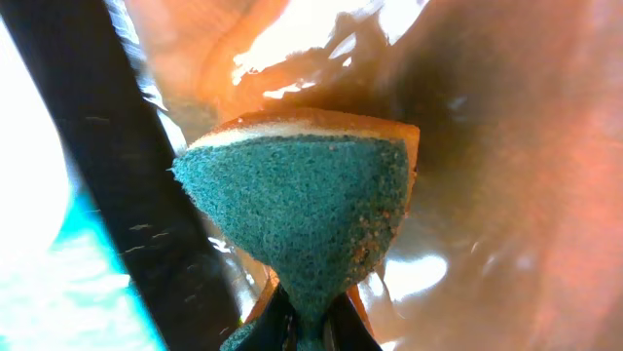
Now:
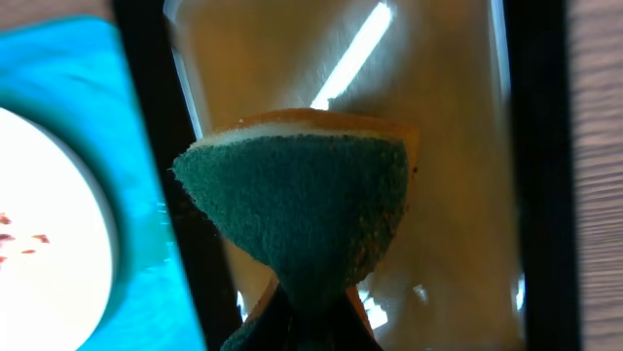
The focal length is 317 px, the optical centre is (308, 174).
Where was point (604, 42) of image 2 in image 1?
out of view
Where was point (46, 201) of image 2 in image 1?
out of view
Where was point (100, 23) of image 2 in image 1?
out of view
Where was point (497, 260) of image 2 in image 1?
out of view
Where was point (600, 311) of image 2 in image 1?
out of view
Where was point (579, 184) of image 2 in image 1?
out of view
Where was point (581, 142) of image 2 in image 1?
out of view
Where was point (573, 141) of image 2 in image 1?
out of view
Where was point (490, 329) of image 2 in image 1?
out of view
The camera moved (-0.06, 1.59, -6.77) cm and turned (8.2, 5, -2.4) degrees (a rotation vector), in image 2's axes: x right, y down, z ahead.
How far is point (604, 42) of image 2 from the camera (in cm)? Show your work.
Match in image 1: out of view, so can't triangulate
Depth ≈ 15.4 cm
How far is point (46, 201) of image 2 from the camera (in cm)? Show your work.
Match in image 1: out of view, so can't triangulate
Depth ≈ 20.3 cm
